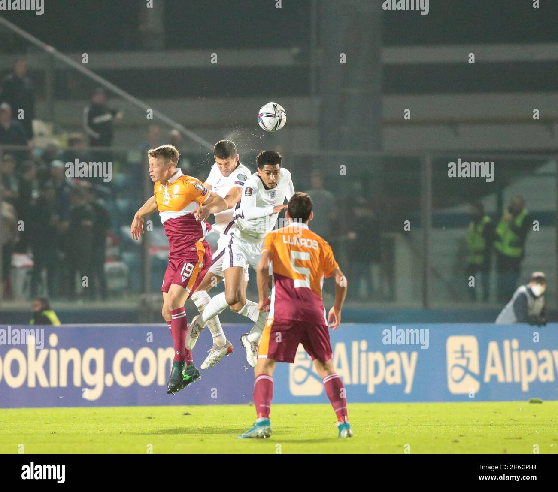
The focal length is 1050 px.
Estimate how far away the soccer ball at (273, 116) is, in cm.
1069.5
